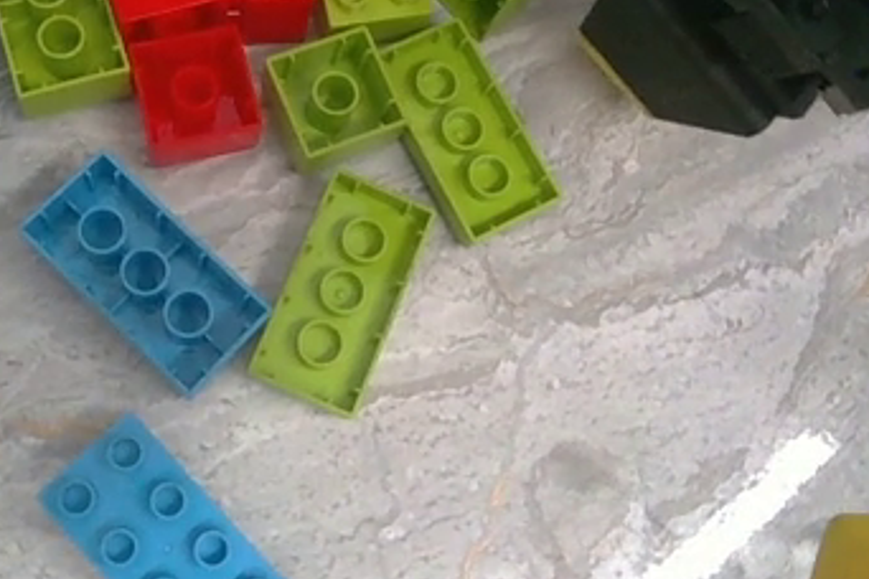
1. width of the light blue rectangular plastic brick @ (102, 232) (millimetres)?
Around 31 mm.
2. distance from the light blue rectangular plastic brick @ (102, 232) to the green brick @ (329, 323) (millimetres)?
Around 66 mm.
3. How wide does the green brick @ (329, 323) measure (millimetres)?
Around 31 mm.
